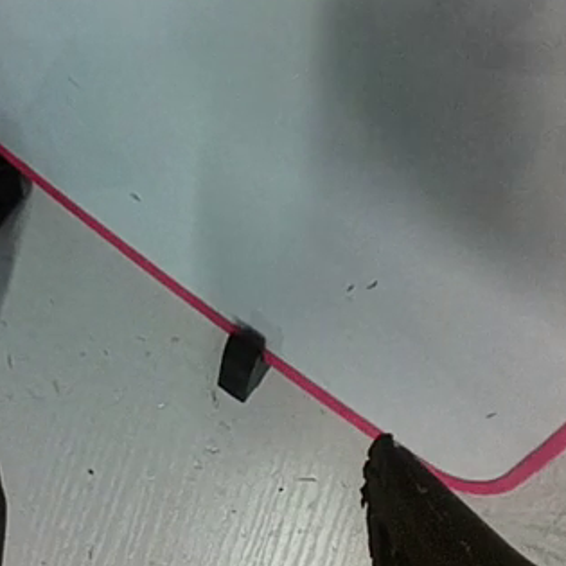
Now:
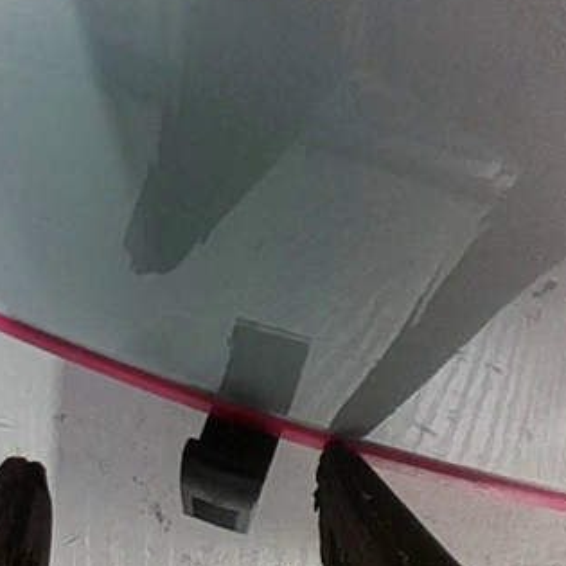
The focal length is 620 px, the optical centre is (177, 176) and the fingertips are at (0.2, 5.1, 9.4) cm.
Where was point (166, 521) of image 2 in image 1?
[217, 401]
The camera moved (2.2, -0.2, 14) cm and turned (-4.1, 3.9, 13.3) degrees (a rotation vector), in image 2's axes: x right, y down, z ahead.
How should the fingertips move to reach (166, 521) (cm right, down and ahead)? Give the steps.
Same point in image 1: (217, 401)
Lens distortion: too large to triangulate
Depth ≈ 12.1 cm
Right of the camera ≈ -0.2 cm
Down from the camera ≈ 7.5 cm
From the fingertips = (right, down, depth) − fingertips = (-0.2, 7.5, 12.1) − (0.2, 5.1, 9.4) = (-0.4, 2.4, 2.7) cm
Would closing now pinch that exact spot? no
